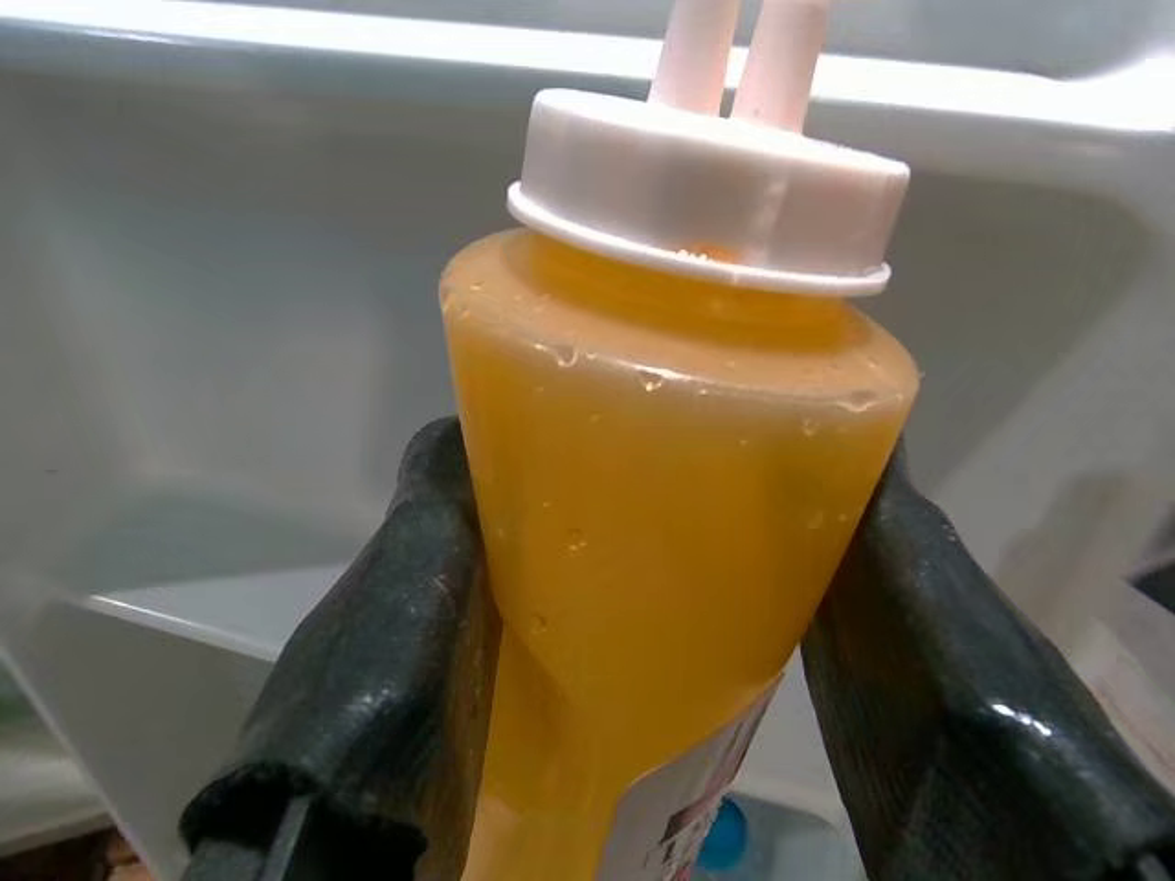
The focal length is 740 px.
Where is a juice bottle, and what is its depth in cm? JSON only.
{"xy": [683, 408], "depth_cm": 5.8}
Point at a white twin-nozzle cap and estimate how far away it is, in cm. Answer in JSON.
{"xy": [658, 182], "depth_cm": 5.8}
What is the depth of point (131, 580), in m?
0.283
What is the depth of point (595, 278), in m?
0.064
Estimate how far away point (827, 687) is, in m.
0.080
